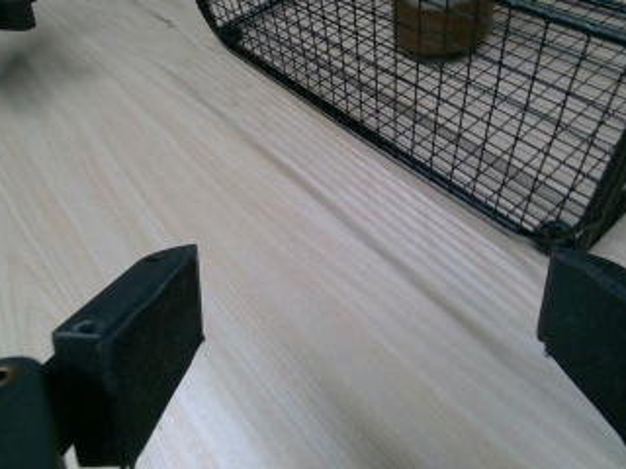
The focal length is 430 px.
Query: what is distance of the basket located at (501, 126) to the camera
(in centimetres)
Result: The basket located at (501, 126) sits about 24.1 centimetres away.
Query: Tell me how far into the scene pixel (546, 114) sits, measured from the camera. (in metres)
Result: It's roughly 0.240 metres from the lens.
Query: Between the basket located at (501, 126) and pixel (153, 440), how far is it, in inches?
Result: Estimated: 9.4 inches.
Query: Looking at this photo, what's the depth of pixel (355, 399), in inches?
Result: Roughly 6.8 inches from the viewpoint.
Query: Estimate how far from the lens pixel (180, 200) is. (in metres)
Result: Roughly 0.257 metres.
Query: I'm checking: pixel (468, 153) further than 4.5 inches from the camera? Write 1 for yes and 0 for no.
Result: 1
